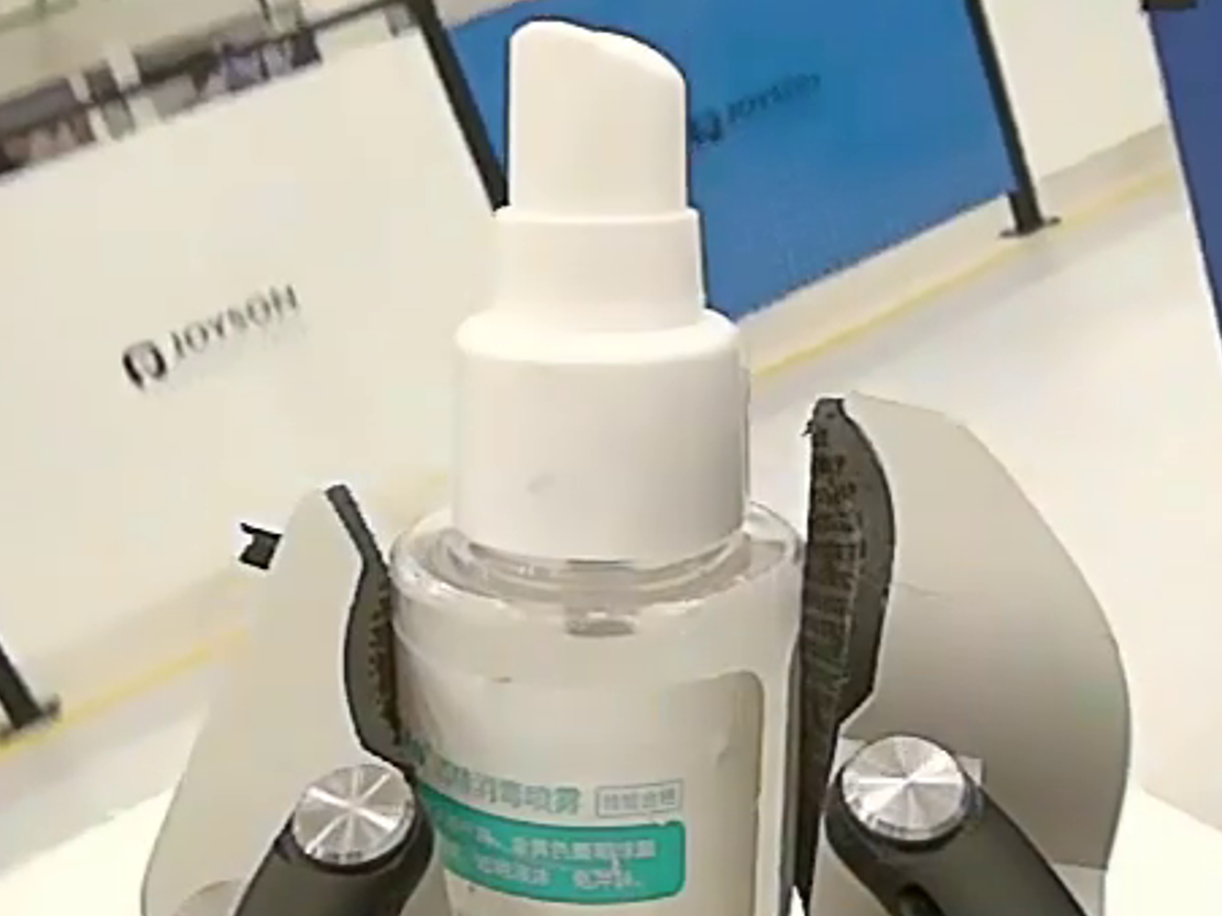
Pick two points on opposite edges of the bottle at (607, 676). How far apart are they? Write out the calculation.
Real size ≈ 3.2 cm
Edges: (400, 669), (790, 684)
Size in the image = √((790 - 400)² + (684 - 669)²) = 390 px
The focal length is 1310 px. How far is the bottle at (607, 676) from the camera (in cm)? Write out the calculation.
Distance from the camera = focal length · real size / size in the image = 1310 · 3.2 / 390 = 10.7 cm
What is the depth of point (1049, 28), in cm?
372.2
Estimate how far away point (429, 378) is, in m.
2.976
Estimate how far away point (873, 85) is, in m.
3.424
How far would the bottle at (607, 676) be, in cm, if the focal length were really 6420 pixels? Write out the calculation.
Distance from the camera = focal length · real size / size in the image = 6420 · 3.2 / 390 = 52.7 cm
